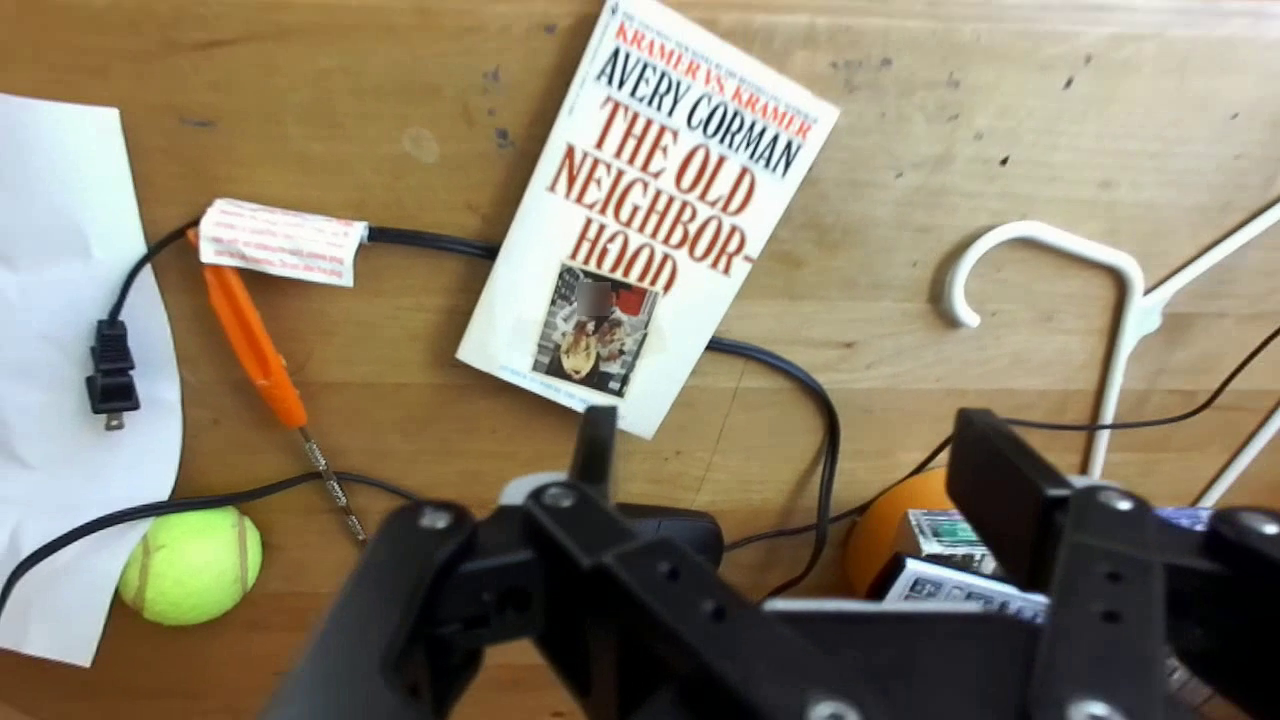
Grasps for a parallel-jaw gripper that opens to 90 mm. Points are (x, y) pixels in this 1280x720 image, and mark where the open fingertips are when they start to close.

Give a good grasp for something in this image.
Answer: [[225, 347], [336, 349]]

